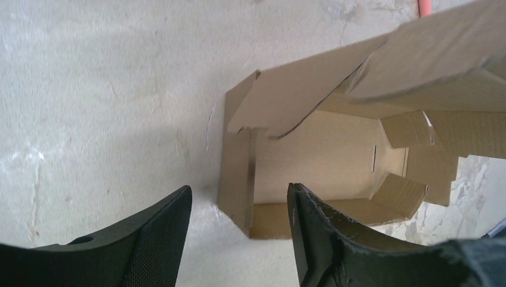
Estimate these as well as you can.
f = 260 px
- Advance the TCP 29 cm along its approach direction: would it remain short of the cardboard at column 355, row 122? True or false?
- False.
- how far is the cardboard at column 355, row 122 off the gripper centerline, left or right, in cm? Round it.
- 11 cm to the right.
